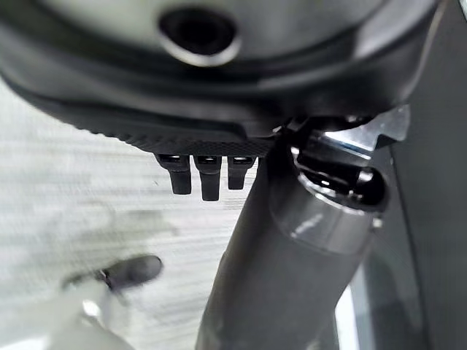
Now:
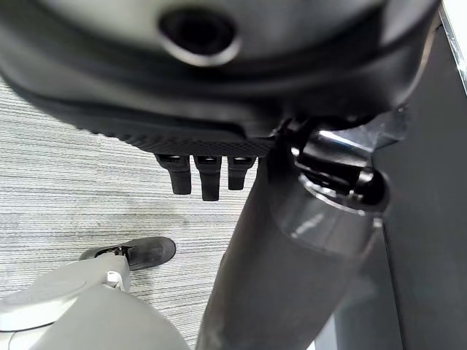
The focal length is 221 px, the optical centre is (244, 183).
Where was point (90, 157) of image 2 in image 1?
hidden
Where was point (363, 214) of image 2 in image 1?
on the gripper
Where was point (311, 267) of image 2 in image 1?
on the gripper
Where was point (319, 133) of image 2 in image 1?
moved
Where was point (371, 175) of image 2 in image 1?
on the gripper
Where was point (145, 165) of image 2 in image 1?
hidden
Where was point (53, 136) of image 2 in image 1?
hidden
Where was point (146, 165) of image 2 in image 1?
hidden
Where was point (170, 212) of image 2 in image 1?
hidden
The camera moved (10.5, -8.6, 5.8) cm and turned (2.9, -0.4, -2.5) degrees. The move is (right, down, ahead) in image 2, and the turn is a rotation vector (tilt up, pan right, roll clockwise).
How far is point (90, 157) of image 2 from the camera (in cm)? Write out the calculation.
In image 1: hidden, so can't triangulate
Estimated depth ~ 56.1 cm
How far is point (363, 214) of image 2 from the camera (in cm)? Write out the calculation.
In image 1: it moves with the camera, so can't triangulate
Estimated depth ~ 5.4 cm
